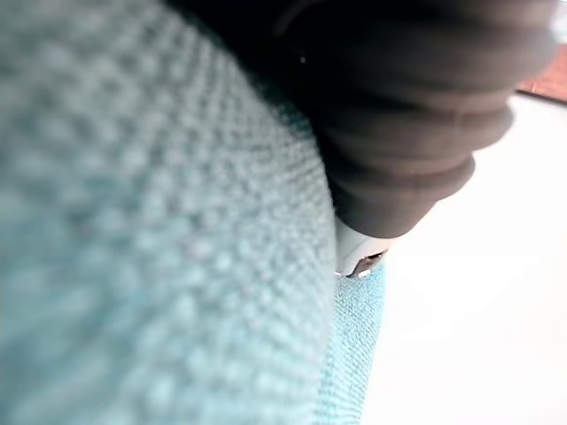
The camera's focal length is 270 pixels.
So is point <153, 173> further from the camera than 2cm, would you say?

Yes.

how far is point <310, 176> from point <187, 162> in real life

3.8cm.

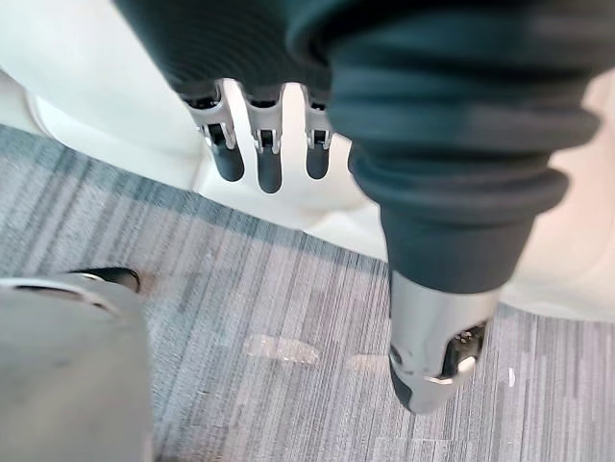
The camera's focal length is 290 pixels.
So is point <44, 218> further from the camera than 30cm, would you say?

Yes.

how far is point <16, 35> from point <255, 320> in real life

48.9cm.

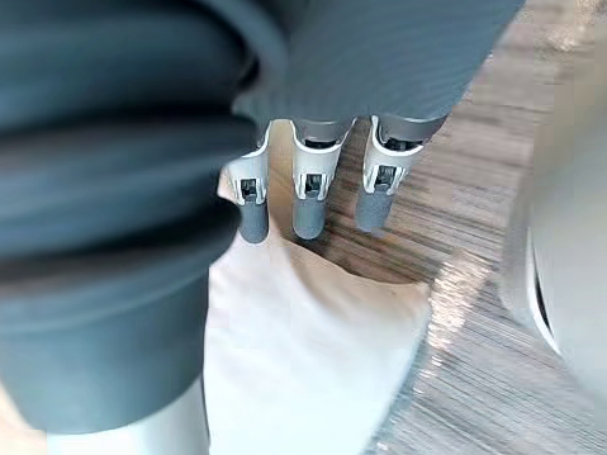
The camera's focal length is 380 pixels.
So is point <389, 451> further from the camera than 26cm, would you say?

Yes.

how far is point <164, 80> from point <373, 0> in real life

3.6cm.

